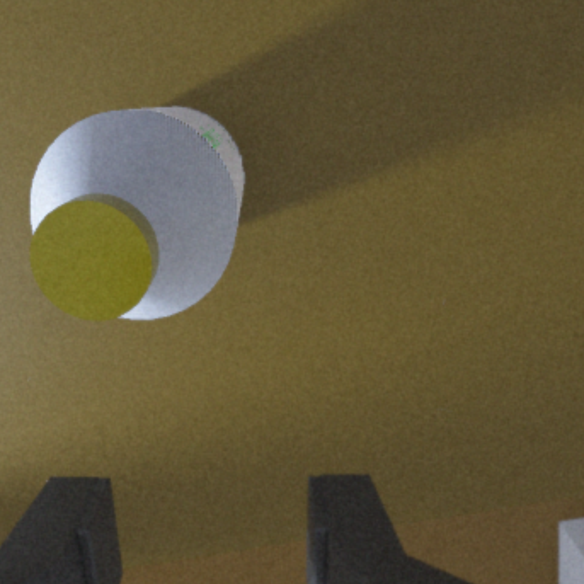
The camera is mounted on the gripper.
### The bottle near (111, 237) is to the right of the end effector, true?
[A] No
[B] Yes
A

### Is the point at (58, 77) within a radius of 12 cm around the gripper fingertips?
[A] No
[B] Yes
A

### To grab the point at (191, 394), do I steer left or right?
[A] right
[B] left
B

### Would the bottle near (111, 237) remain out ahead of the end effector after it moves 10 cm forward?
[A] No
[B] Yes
A

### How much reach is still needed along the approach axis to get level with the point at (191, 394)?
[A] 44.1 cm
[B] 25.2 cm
B

